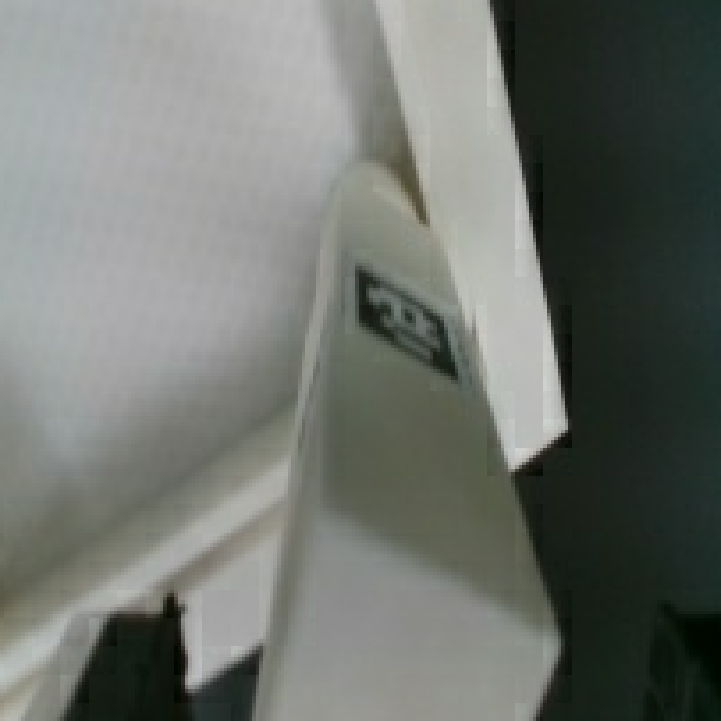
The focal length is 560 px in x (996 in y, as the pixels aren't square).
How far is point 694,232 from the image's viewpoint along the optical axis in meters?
0.19

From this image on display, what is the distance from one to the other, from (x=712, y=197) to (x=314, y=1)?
0.454 ft

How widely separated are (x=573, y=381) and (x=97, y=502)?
0.17 metres

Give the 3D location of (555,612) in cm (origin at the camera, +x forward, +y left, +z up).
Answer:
(22.3, -7.8, -5.7)

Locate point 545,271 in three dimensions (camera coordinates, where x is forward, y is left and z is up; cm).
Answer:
(19.2, -6.4, 1.7)

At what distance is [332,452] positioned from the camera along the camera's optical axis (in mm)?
71

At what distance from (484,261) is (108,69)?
11.8cm

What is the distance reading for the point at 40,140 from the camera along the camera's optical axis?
178 millimetres

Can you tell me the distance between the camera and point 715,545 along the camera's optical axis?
218 mm

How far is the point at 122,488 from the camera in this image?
0.670 ft

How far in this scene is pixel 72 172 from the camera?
0.592 ft

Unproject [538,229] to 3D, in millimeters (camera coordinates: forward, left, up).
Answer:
(189, -60, 25)

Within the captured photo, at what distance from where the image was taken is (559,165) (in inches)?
7.28

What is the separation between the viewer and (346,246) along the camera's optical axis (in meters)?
0.12

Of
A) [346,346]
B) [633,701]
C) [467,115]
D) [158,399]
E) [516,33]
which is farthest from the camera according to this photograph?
[633,701]

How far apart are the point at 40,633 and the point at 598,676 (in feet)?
0.68

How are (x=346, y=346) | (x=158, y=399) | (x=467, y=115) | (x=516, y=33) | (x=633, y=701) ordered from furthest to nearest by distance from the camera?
(x=633, y=701)
(x=158, y=399)
(x=516, y=33)
(x=467, y=115)
(x=346, y=346)

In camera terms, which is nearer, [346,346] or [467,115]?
[346,346]

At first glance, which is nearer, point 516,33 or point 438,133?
point 438,133

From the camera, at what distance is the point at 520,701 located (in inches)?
2.67

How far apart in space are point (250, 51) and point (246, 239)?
3.4cm

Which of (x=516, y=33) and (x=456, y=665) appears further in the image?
(x=516, y=33)

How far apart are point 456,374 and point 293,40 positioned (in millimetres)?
98
